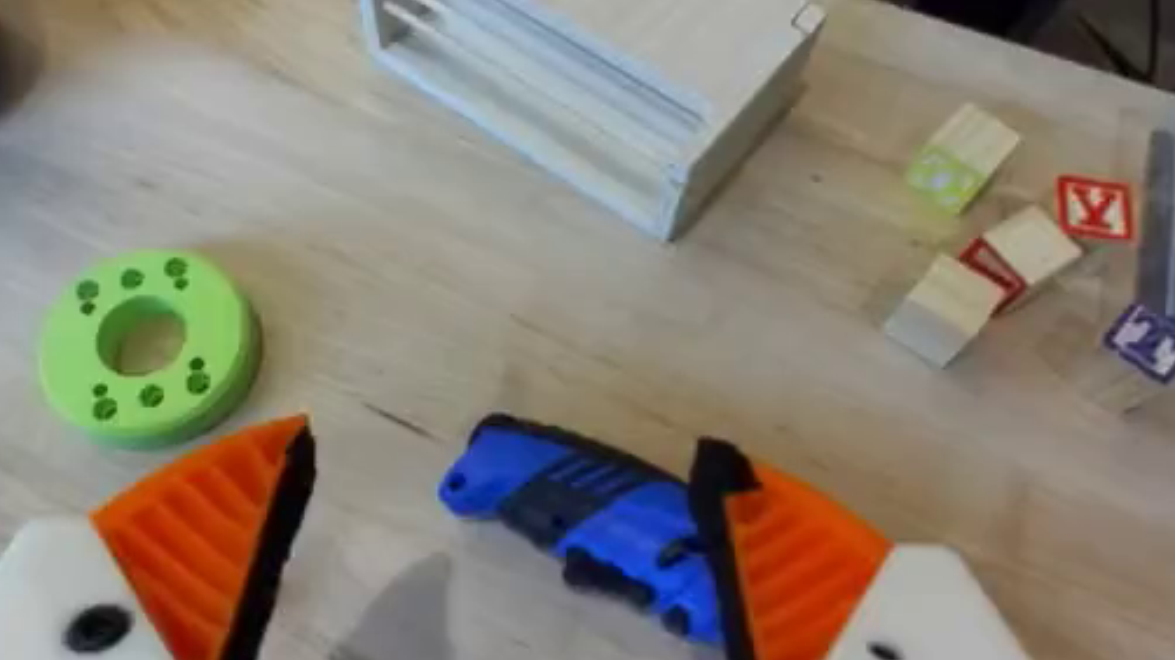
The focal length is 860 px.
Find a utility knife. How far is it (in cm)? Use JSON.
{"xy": [586, 525], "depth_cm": 31.0}
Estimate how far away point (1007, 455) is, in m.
0.353
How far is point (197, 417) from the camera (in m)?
0.350
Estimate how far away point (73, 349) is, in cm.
35.6
